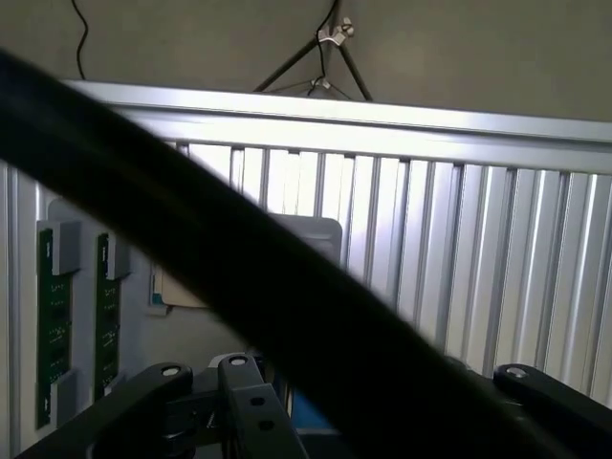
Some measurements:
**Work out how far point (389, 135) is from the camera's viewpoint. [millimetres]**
271 millimetres

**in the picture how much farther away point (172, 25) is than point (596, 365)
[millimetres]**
779 millimetres

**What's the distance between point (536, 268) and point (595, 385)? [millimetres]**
106 millimetres

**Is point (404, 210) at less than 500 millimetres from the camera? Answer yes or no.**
yes

